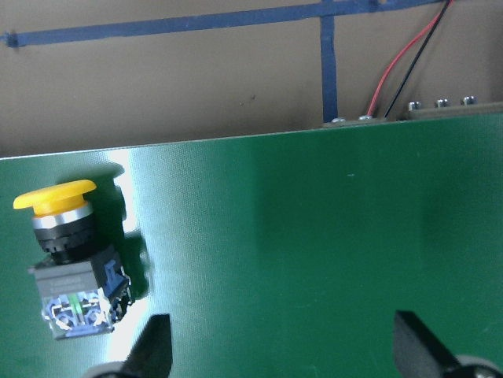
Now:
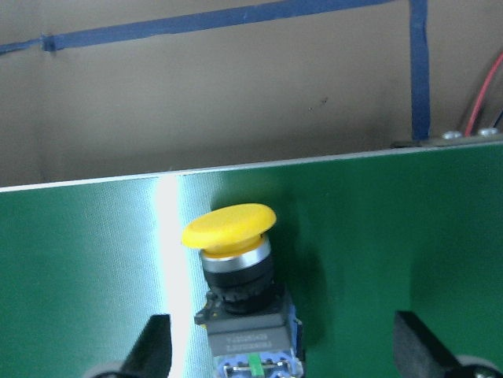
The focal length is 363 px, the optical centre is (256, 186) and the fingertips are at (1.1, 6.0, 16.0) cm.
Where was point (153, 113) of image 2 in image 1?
[105, 104]
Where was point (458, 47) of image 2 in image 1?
[358, 57]
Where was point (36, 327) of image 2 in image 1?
out of view
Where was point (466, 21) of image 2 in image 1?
[364, 37]
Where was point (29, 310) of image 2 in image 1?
out of view
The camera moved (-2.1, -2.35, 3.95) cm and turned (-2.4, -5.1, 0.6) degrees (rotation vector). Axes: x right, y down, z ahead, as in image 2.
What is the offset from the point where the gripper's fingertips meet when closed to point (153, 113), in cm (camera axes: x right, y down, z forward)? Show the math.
Same point in image 1: (105, 104)
Lens distortion: small
Without the rotation = (105, 104) rotated by (2.4, 5.1, -0.6) degrees = (139, 92)
Parallax in y = 92 - 113 = -21 px
Pixels from centre = 92 - 186 = -94 px
Depth = (focal length * move down - pixels from centre * move ahead) / parallax = (363 * (-2.35) - (-94) * 3.95) / (-21) = (-853.05 - (-371.3)) / (-21) = -481.75 / (-21) = 22.9 cm
Right of the camera = (x - centre x) * depth / focal length = (153 - 256) * 22.9 / 363 = -6.5 cm
Down from the camera = (y - centre y) * depth / focal length = (113 - 186) * 22.9 / 363 = -4.6 cm
Offset = (right, down, depth) - fingertips = (-6.5, -4.6, 22.9) - (1.1, 6.0, 16.0) = (-7.6, -10.6, 6.9) cm
Is that point where the fingertips would close? no
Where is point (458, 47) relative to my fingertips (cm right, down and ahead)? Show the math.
Same point in image 1: (358, 57)
Lens distortion: small
Without the rotation = (358, 57) rotated by (2.4, 5.1, -0.6) degrees = (394, 34)
Parallax in x = 394 - 458 = -64 px
Pixels from centre = 394 - 256 = 138 px
Depth = (focal length * move right - pixels from centre * move ahead) / parallax = (363 * (-2.1) - 138 * 3.95) / (-64) = (-762.3 - 545.1) / (-64) = -1307.4 / (-64) = 20.4 cm
Right of the camera = (x - centre x) * depth / focal length = (458 - 256) * 20.4 / 363 = 11.4 cm
Down from the camera = (y - centre y) * depth / focal length = (47 - 186) * 20.4 / 363 = -7.8 cm
Offset = (right, down, depth) - fingertips = (11.4, -7.8, 20.4) - (1.1, 6.0, 16.0) = (10.3, -13.8, 4.4) cm
Is that point where the fingertips would close? no
